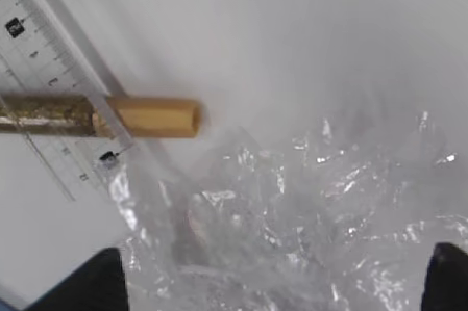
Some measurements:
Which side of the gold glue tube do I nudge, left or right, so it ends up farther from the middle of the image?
right
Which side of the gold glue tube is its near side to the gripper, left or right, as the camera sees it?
right
